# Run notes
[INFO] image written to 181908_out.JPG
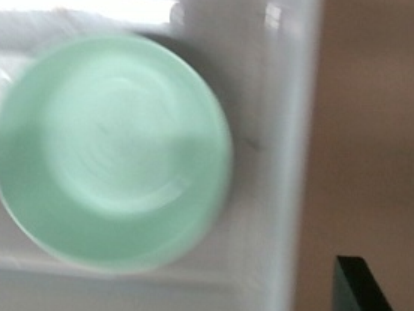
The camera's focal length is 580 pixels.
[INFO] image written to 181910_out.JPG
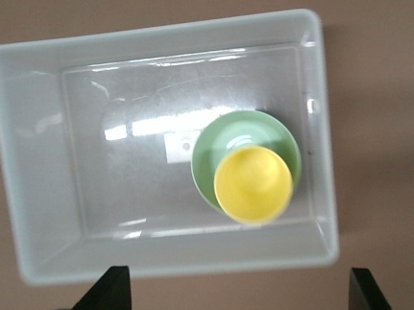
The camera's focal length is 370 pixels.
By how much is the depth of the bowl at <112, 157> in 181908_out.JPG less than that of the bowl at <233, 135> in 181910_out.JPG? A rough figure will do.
13cm
